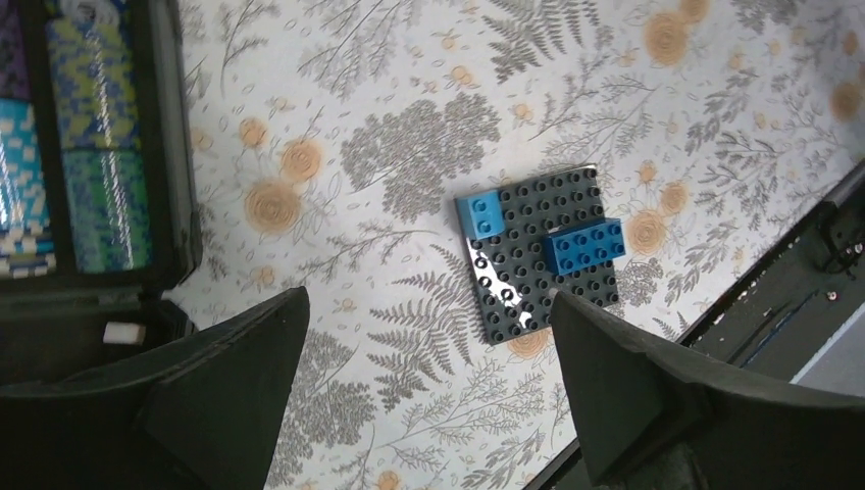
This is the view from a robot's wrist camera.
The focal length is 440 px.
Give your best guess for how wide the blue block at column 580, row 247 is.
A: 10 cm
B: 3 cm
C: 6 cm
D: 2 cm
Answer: B
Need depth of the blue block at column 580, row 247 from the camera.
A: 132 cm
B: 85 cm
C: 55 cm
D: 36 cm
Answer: D
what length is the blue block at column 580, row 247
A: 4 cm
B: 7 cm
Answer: B
